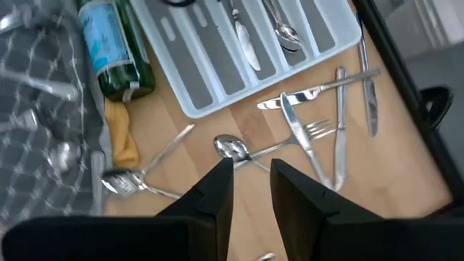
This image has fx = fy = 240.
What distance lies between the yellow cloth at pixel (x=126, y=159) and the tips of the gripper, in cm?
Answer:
Distance is 31 centimetres.
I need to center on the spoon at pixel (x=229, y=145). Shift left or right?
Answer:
Left, no doubt.
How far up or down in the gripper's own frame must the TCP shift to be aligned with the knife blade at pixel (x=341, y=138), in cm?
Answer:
The up/down move of the end effector in its own frame that lines it up with the knife blade at pixel (x=341, y=138) is 10 centimetres down.
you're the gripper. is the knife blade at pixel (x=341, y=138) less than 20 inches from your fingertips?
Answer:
yes
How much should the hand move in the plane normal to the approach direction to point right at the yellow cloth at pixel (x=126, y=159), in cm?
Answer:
It's 17 centimetres to the left and 12 centimetres down.
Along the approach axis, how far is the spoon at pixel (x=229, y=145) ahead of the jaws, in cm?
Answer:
26 centimetres in the pointing direction.
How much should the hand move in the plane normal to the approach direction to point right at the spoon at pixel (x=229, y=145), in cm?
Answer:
The in-plane displacement from the gripper axis to the spoon at pixel (x=229, y=145) amounts to 1 centimetre to the left and 11 centimetres down.
